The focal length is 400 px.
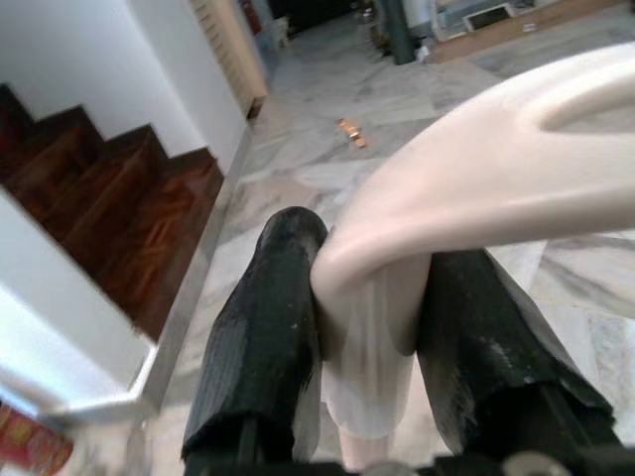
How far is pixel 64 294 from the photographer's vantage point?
0.868 metres

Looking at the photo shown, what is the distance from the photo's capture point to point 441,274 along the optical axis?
7.0 cm

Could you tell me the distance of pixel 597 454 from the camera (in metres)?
0.074

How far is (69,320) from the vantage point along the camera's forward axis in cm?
86.3

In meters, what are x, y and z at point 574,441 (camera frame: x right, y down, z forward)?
(0.046, 0.038, 0.072)

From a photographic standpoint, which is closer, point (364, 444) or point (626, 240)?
point (364, 444)

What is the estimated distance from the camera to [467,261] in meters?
0.069

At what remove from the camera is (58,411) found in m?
1.023

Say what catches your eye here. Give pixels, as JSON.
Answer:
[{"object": "dustpan handle", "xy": [475, 179]}]

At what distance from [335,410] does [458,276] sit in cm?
5.2

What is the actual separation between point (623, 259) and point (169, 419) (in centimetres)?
115.6

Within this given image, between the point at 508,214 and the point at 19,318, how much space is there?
0.979 metres

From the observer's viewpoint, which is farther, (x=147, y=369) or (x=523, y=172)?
(x=147, y=369)

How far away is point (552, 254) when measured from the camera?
0.995 m

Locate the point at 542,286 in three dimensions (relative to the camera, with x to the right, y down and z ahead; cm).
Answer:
(52.9, 12.6, 94.0)

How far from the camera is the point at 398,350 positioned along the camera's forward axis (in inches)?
3.05

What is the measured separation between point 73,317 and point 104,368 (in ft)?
0.458

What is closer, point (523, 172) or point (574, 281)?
point (523, 172)
